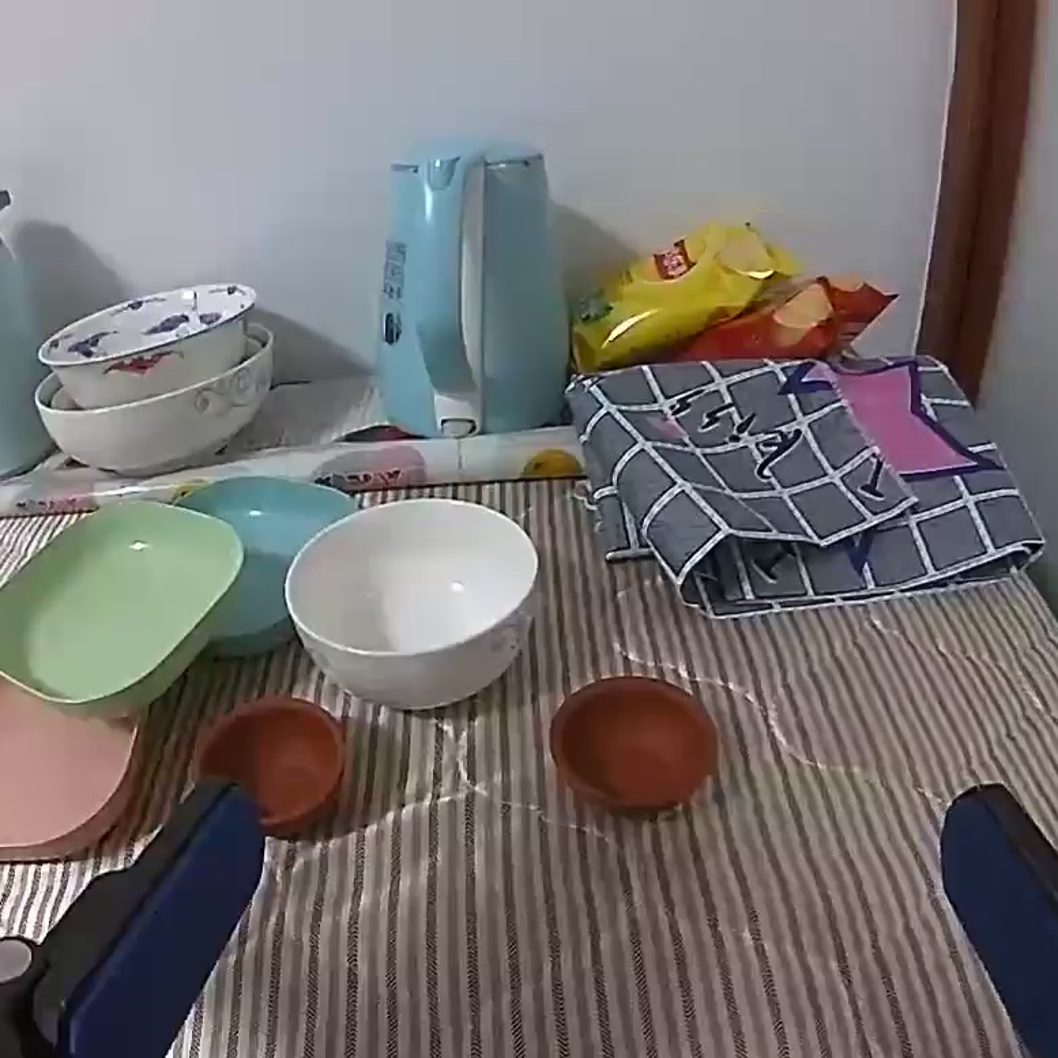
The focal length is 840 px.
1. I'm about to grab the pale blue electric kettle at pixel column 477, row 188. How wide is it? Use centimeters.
Around 12.6 cm across.
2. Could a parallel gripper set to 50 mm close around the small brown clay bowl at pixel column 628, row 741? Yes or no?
no
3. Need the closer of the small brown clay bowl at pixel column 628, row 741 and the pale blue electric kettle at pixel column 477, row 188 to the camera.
The small brown clay bowl, by the look of it.
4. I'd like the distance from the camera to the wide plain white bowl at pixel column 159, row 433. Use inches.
Depth: 20.1 in.
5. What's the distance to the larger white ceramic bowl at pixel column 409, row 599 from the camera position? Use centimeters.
I'd say 43.8 cm.
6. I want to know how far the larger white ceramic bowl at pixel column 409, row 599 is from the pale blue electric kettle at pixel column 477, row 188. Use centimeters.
approx 25.0 cm
